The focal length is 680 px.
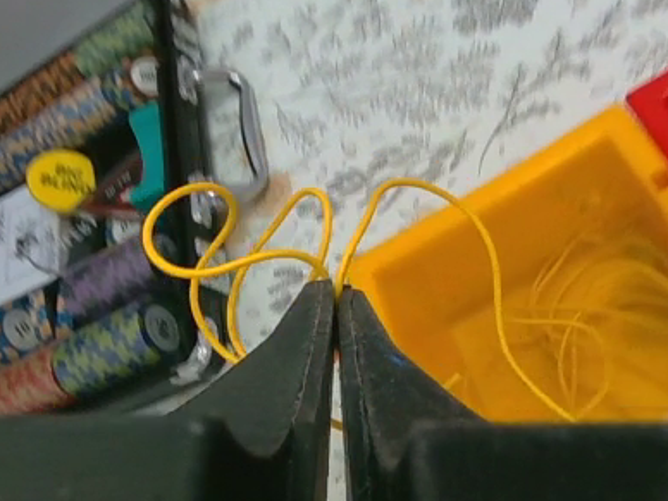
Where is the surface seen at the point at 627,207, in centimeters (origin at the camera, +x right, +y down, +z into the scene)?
(11.3, -1.7, 25.8)

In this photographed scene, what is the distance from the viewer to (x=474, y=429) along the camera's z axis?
3.4 cm

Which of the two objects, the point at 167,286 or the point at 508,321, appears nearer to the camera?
the point at 508,321

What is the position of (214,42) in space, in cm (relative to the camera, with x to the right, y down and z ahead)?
(-8.7, -15.2, 48.8)

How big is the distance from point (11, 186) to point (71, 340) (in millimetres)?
178

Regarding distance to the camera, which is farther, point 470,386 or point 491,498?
point 470,386

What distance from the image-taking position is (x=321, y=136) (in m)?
0.404

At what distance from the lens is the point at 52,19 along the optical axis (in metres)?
0.536

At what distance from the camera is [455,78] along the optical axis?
0.368 m

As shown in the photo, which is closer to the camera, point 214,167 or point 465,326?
point 465,326

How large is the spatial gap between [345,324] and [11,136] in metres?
0.457

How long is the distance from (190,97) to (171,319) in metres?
0.150

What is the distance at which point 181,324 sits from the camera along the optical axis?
36.5 cm

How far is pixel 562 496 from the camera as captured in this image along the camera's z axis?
0.032 meters

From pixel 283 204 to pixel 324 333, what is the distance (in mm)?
293

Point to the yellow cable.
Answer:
[417, 185]

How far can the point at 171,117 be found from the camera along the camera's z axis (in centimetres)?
42.3

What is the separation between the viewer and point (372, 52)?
40.5 centimetres
